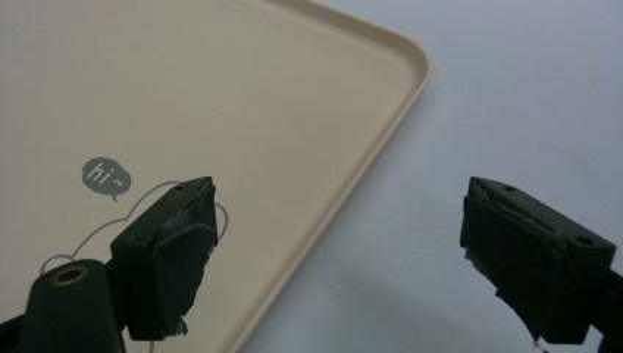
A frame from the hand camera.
Query: Give the depth of the point at (422,330) relative to the camera.
Result: 13.4 cm or so.
Query: Which of the point at (519,119) and the point at (537,278) is at the greater distance from the camera?
Result: The point at (519,119) is further away.
Query: In terms of distance to the camera, which is greater: the point at (130,271) or the point at (216,155)?
Result: Looks like the point at (216,155).
